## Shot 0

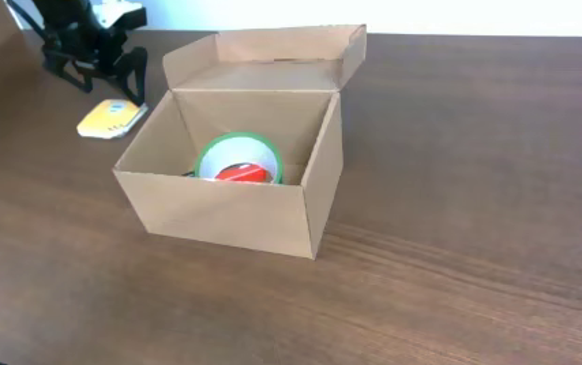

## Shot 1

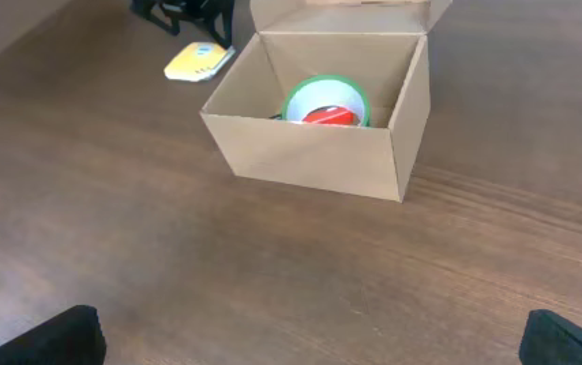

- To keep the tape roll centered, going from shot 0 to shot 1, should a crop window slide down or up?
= up
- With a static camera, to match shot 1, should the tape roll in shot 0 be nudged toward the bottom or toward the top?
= toward the top
